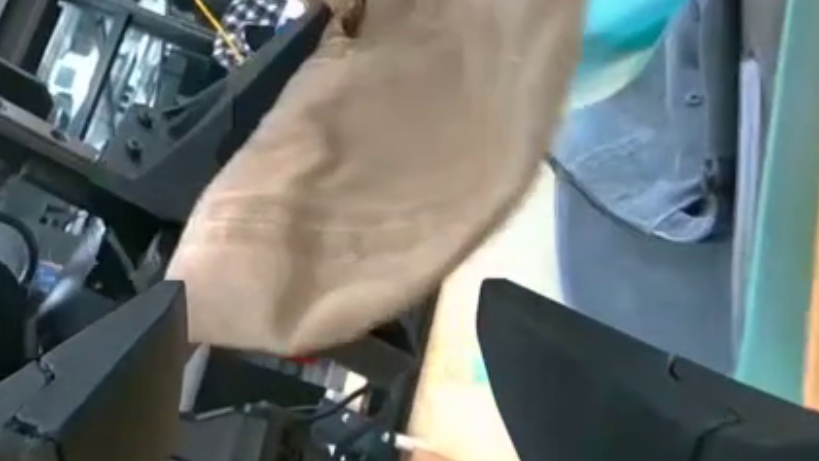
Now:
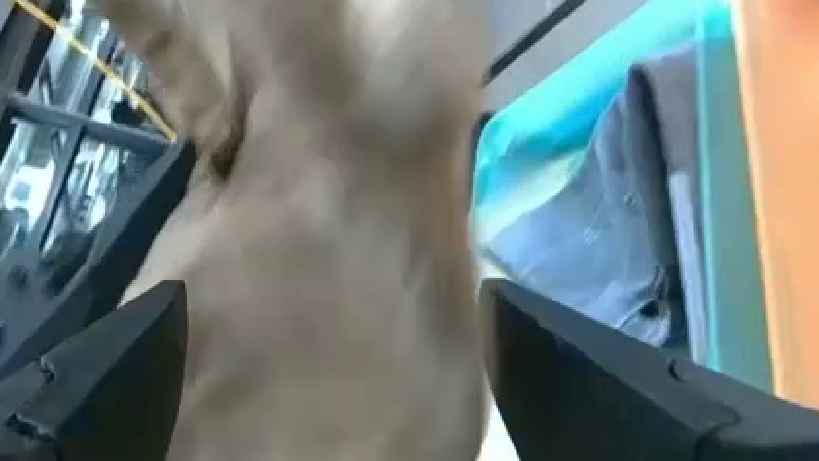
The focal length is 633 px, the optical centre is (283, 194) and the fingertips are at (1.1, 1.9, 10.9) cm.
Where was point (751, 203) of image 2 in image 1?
out of view
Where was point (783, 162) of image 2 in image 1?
out of view
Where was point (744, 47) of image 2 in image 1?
out of view
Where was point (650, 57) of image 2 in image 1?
out of view
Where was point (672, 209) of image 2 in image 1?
[739, 97]
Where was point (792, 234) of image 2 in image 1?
out of view
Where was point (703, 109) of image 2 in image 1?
out of view
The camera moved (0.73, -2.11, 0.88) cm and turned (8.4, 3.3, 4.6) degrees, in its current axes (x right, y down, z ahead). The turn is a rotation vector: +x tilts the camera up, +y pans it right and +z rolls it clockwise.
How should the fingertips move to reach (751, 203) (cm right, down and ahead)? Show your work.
Match in image 1: out of view, so can't triangulate
Depth ≈ 23.9 cm
Right of the camera ≈ 17.9 cm
Down from the camera ≈ 0.3 cm
Offset = (right, down, depth) - fingertips = (17.9, 0.3, 23.9) - (1.1, 1.9, 10.9) = (16.8, -1.6, 13.0) cm
Is that point where the fingertips would close? no
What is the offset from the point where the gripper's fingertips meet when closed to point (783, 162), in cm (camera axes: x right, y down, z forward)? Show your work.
Match in image 1: out of view, so can't triangulate
Depth ≈ 23.9 cm
Right of the camera ≈ 19.1 cm
Down from the camera ≈ -1.2 cm
Offset = (right, down, depth) - fingertips = (19.1, -1.2, 23.9) - (1.1, 1.9, 10.9) = (18.0, -3.1, 13.0) cm
Is that point where the fingertips would close? no
